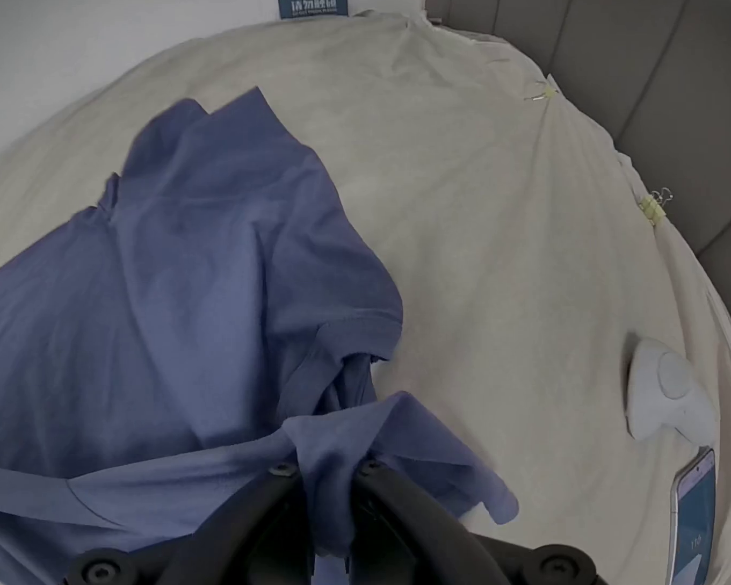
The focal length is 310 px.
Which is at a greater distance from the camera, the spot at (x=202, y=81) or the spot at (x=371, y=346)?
It would be the spot at (x=202, y=81).
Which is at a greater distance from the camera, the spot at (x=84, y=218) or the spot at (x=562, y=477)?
It would be the spot at (x=84, y=218).
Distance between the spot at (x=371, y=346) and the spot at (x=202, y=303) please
93 millimeters
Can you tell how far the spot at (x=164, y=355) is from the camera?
It's 136 millimeters away.
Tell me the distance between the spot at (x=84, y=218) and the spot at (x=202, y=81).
About 275 millimeters, straight-line.
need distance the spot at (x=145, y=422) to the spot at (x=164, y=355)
Roughly 42 millimeters.
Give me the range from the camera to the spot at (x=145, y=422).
About 129 millimeters.
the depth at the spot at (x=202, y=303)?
Depth: 148 millimeters.
